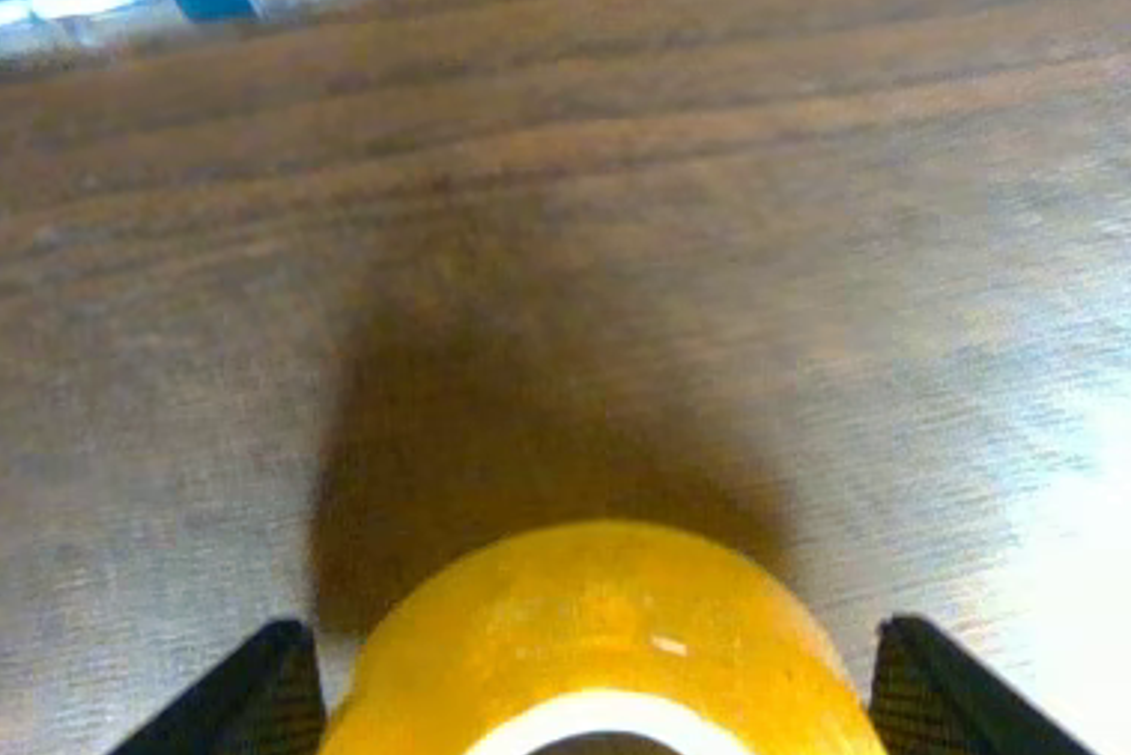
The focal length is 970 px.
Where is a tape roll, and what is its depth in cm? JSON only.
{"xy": [589, 631], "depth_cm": 7.7}
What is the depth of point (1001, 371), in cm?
10.1
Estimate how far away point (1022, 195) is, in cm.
9.6
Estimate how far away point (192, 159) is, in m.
0.09
